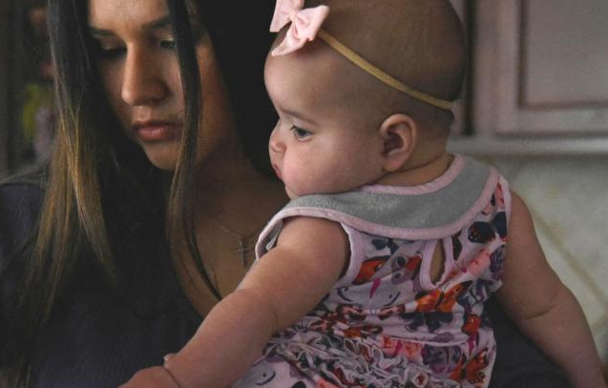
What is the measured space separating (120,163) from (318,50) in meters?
0.33

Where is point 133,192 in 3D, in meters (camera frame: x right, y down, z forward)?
(-0.17, 0.00, 1.15)

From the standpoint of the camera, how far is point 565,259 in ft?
8.09

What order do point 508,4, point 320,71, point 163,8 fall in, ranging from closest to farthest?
point 320,71
point 163,8
point 508,4

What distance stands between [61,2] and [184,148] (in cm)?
21

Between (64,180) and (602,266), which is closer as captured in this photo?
(64,180)

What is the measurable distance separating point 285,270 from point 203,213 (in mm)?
347

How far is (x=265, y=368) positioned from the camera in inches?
35.3

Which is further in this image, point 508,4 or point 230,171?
point 508,4

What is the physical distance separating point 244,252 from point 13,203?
0.81 feet

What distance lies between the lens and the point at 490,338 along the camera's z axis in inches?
38.7

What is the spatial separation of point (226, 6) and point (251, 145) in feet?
0.51

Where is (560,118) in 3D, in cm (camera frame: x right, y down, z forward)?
(45, -13, 205)

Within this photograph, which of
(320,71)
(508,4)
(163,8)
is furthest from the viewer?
(508,4)

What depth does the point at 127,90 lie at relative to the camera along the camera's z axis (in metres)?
1.04

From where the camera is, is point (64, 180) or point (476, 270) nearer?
point (476, 270)

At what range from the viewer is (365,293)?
91cm

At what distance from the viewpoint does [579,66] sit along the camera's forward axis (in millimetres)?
2021

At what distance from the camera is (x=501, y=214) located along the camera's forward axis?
0.96 meters

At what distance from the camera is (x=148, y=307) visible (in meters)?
1.08

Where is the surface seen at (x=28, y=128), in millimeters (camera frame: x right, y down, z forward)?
(-533, -129, 2156)

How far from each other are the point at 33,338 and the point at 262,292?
35 centimetres

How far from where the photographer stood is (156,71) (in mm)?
1067
